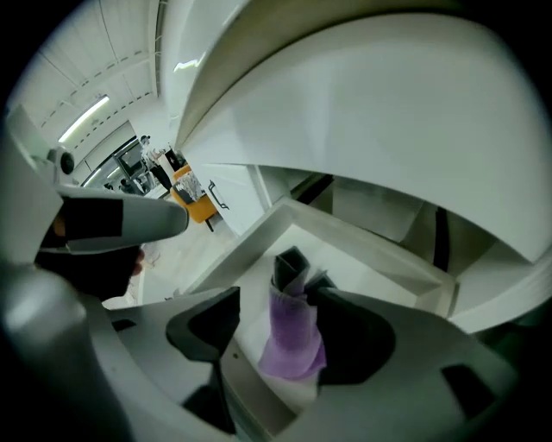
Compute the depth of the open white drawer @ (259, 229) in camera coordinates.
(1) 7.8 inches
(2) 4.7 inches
1
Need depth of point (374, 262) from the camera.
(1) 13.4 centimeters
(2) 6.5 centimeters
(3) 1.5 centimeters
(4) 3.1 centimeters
1
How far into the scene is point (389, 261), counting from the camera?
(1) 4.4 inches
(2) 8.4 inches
1
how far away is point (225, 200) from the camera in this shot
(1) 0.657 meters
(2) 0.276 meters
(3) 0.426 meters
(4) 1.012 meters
3
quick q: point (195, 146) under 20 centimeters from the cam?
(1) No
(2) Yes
1
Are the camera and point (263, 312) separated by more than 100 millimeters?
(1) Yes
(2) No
1
